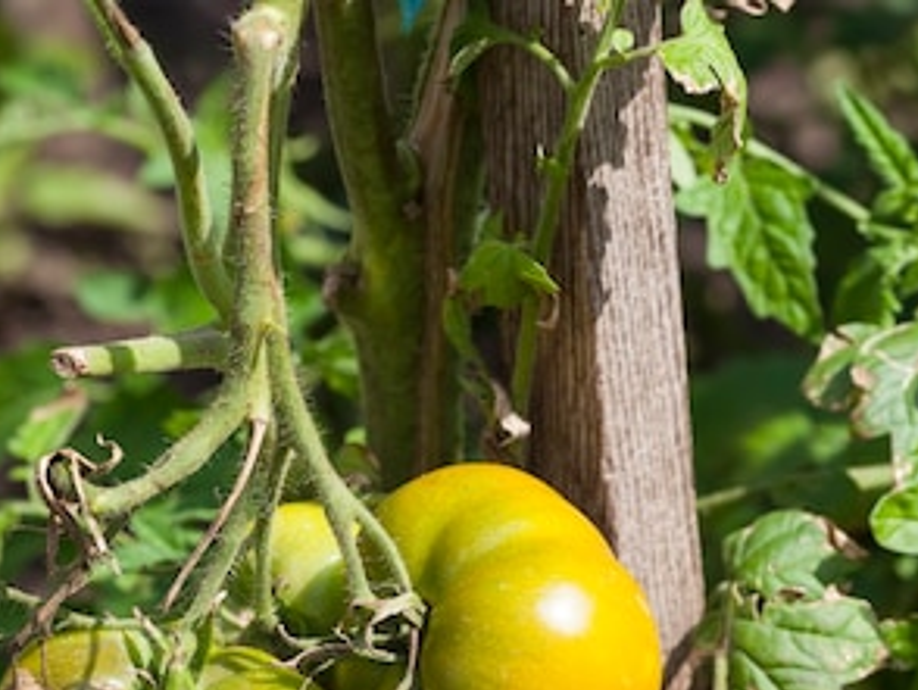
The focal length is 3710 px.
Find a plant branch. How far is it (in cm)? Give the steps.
Pixel: (145, 354)
Edges: (51, 363), (229, 348)
Size in the image = √((229 - 51)² + (363 - 348)²) = 179 px
Physical size ≈ 3.7 cm
Distance from the camera = focal length × physical size / size in the image = 3710 × 3.7 / 179 = 76.7 cm
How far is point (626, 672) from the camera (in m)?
0.749
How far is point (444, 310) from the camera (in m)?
0.810
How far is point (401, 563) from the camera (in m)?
0.735
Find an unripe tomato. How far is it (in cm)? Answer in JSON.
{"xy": [510, 657], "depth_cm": 73.2}
